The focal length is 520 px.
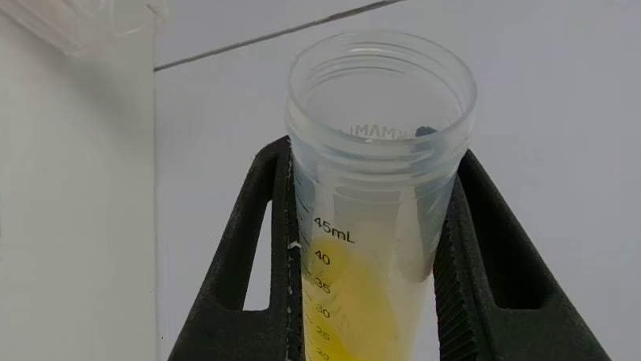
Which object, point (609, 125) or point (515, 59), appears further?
point (515, 59)

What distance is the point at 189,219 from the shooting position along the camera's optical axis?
37.4 centimetres

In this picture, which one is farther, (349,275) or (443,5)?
(443,5)

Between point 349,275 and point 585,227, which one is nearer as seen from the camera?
point 349,275

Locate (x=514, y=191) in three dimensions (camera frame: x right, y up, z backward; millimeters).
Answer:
(117, -6, -312)

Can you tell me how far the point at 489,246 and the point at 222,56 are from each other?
0.343 metres

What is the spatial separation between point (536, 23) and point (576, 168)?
0.331 feet

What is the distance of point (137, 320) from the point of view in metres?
0.336

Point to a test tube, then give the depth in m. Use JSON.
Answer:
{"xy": [373, 215], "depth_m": 0.100}

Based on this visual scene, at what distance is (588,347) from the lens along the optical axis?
2.95 inches

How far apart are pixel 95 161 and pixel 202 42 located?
0.140 metres

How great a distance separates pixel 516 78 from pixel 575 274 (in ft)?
0.414

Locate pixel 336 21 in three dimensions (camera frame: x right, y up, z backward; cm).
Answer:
(1.2, 11.8, -38.3)

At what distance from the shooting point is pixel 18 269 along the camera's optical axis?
0.836ft

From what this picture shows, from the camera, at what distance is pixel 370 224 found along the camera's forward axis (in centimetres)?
10.1

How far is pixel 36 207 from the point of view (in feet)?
0.899

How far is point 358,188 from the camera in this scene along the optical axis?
0.097m

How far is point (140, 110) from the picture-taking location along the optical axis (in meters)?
0.395
